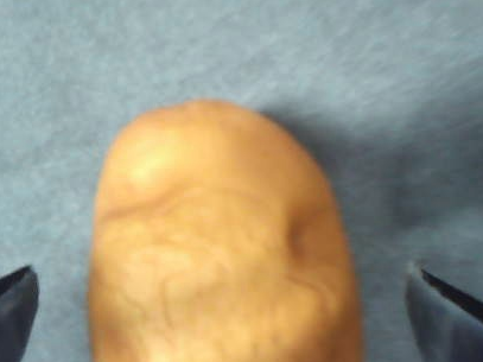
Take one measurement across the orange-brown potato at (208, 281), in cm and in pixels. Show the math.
True size: about 5.4 cm
Edges: (88, 281), (355, 281)
Size in the image = 355 - 88 = 267 px
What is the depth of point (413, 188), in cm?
15.2
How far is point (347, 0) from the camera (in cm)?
15.2
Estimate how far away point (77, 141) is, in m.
0.153
